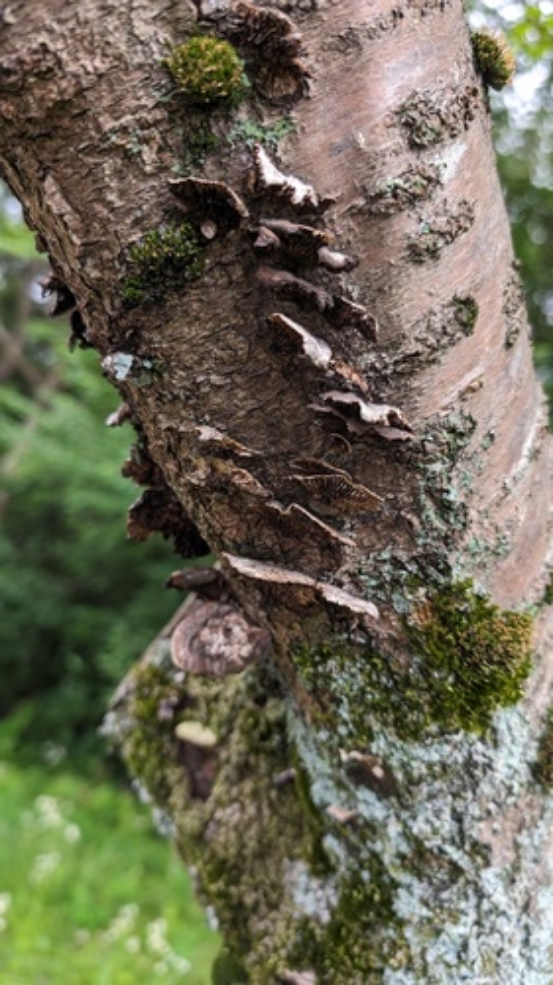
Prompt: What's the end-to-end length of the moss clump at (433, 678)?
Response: Lengthwise, the moss clump at (433, 678) comes in at around 111 millimetres.

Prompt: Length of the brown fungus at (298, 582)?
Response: The estimated length of the brown fungus at (298, 582) is 74 millimetres.

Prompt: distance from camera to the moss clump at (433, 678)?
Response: The moss clump at (433, 678) has a depth from the camera of 589 millimetres.

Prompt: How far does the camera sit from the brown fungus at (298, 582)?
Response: In this image, the depth of the brown fungus at (298, 582) is roughly 558 millimetres.

